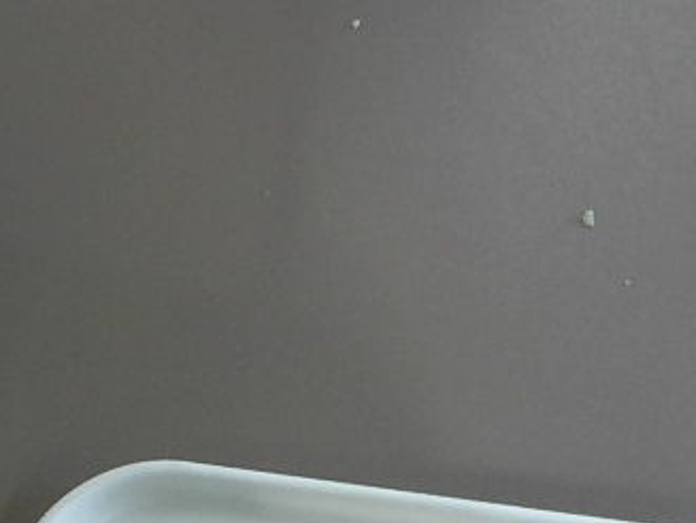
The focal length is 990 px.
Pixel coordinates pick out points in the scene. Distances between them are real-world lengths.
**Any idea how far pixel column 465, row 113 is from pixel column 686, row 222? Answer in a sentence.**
In the real scene, pixel column 465, row 113 and pixel column 686, row 222 are separated by 6.5 cm, point to point.

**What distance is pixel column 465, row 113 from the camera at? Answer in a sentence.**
Pixel column 465, row 113 lies at roughly 26.8 cm from the camera.

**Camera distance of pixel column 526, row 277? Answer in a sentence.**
Along the camera's viewing axis, pixel column 526, row 277 is 26.0 cm out.

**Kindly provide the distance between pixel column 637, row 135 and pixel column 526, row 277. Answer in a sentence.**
The real-world distance between pixel column 637, row 135 and pixel column 526, row 277 is approximately 5.2 cm.

